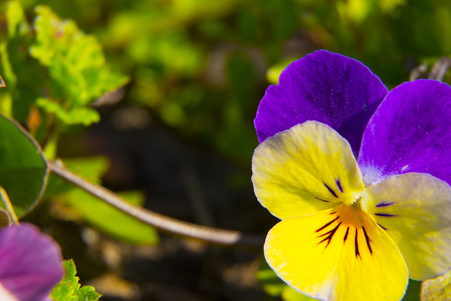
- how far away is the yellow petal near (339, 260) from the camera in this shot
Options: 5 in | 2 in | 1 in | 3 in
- 3 in
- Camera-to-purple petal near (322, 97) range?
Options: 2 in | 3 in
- 3 in
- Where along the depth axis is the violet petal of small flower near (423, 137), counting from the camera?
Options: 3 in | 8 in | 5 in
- 3 in
